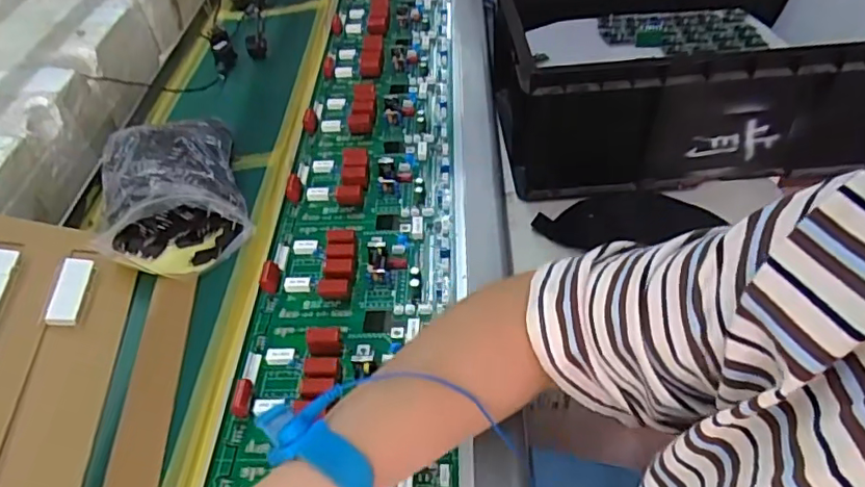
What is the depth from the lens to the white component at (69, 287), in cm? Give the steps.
Edges: (80, 257), (58, 325)
Real size across the line of sight: about 6.3 cm
Size in pixels = sqrt((80 - 58)^2 + (325 - 257)^2) = 71 px
Focal length: about 580 px
Distance = focal length * real size / size in pixels = 580 * 6.3 / 71 = 51.5 cm
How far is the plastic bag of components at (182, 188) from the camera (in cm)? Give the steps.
Edges: (95, 236), (250, 234)
Real size across the line of sight: about 15.2 cm
Size in pixels = sqrt((250 - 95)^2 + (236 - 234)^2) = 155 px
Distance = focal length * real size / size in pixels = 580 * 15.2 / 155 = 56.9 cm
